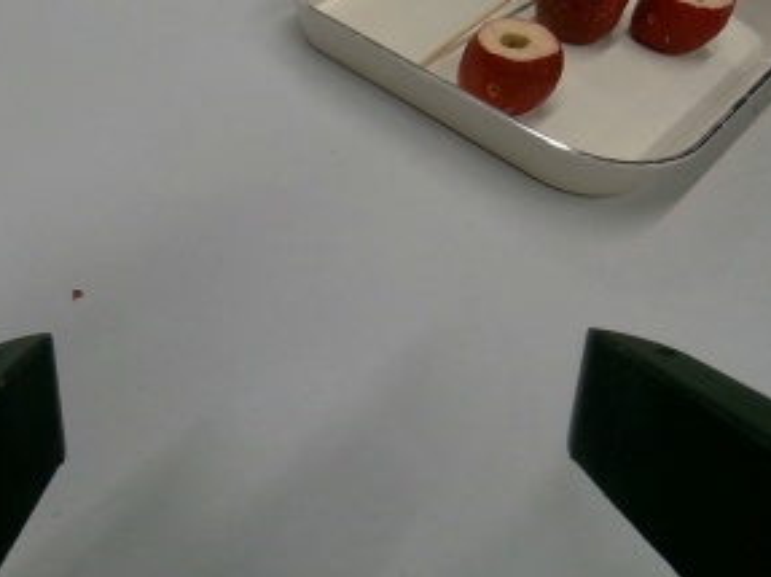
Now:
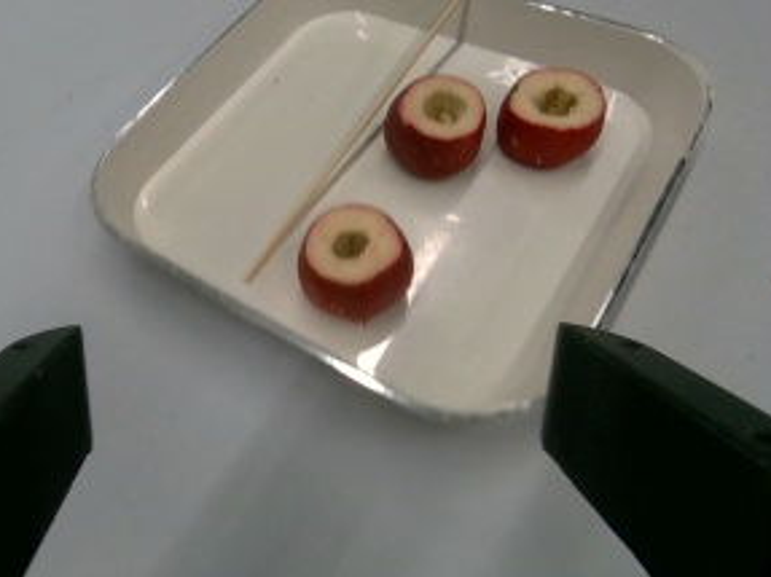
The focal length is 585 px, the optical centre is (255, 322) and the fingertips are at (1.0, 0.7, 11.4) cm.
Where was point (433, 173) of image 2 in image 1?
[575, 34]
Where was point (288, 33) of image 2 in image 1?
out of view
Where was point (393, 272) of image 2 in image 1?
[550, 62]
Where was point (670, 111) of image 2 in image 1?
out of view
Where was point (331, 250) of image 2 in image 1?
[499, 41]
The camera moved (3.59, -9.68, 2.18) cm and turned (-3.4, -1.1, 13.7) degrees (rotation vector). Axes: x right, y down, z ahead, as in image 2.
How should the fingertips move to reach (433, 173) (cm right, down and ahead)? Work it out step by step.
Match in image 1: (575, 34)
Lens distortion: small
With the camera's turn undone = (575, 34) rotated by (3.4, 1.1, -13.7) degrees = (516, -87)
Parallax in y = -87 - 173 = -260 px
Pixels from centre = -87 - 322 = -409 px
Depth = (focal length * move down - pixels from centre * move ahead) / parallax = (585 * (-9.68) - (-409) * 2.18) / (-260) = (-5662.8 - (-891.62)) / (-260) = -4771.18 / (-260) = 18.4 cm
Right of the camera = (x - centre x) * depth / focal length = (433 - 255) * 18.4 / 585 = 5.6 cm
Down from the camera = (y - centre y) * depth / focal length = (173 - 322) * 18.4 / 585 = -4.7 cm
From the fingertips = (right, down, depth) - fingertips = (5.6, -4.7, 18.4) - (1.0, 0.7, 11.4) = (4.6, -5.4, 7.0) cm
Between the fingers? no
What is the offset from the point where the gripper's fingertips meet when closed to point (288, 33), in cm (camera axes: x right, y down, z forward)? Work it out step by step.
Match in image 1: out of view, so can't triangulate
Depth by eye: about 22.8 cm
Right of the camera = (x - centre x) * depth / focal length = (288 - 255) * 22.8 / 585 = 1.3 cm
Down from the camera = (y - centre y) * depth / focal length = (33 - 322) * 22.8 / 585 = -11.3 cm
From the fingertips = (right, down, depth) - fingertips = (1.3, -11.3, 22.8) - (1.0, 0.7, 11.4) = (0.3, -12.0, 11.4) cm
Between the fingers? no
